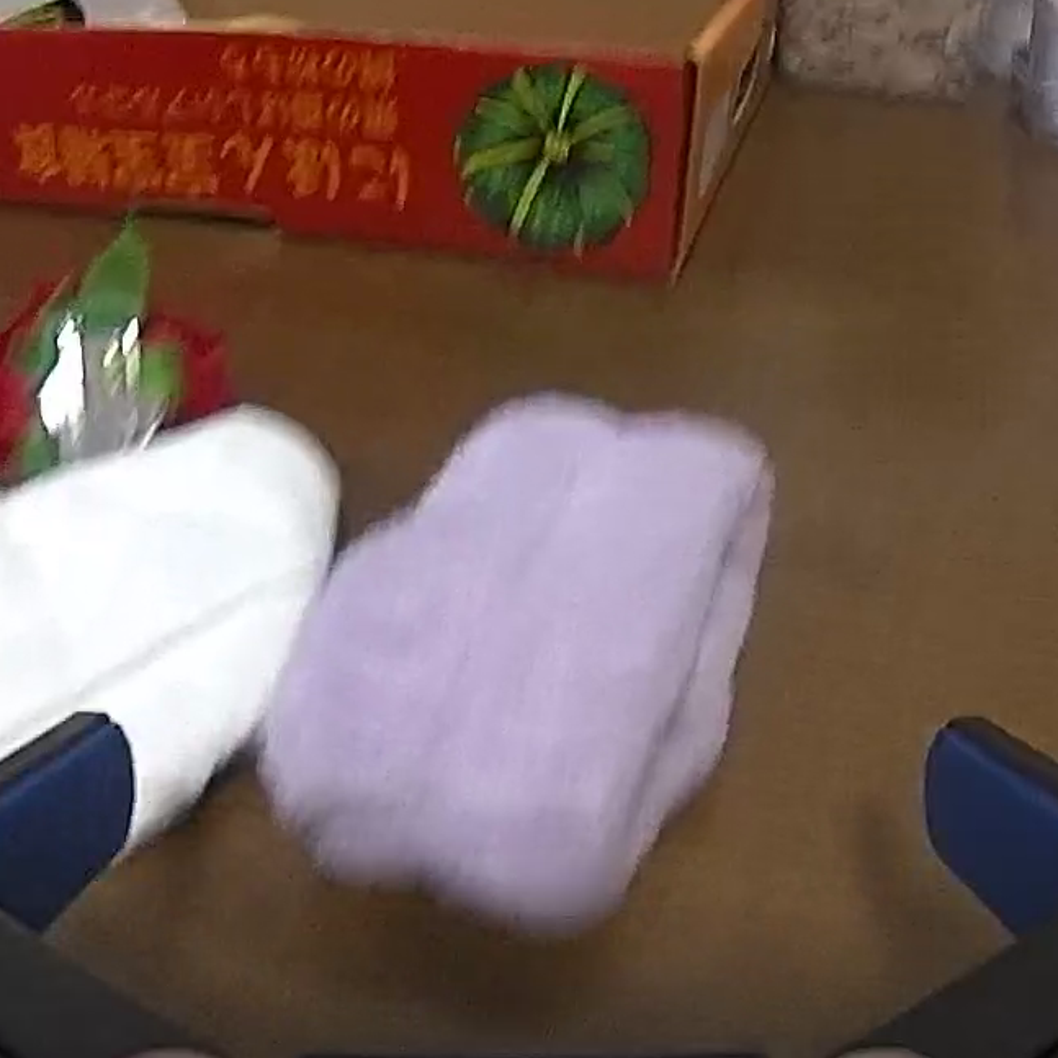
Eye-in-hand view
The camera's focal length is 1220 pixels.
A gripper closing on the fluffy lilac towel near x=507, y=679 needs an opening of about 0.068 metres.
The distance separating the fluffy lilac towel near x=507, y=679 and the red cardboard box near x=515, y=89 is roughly 0.219 metres.
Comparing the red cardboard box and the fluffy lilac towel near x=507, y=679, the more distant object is the red cardboard box.
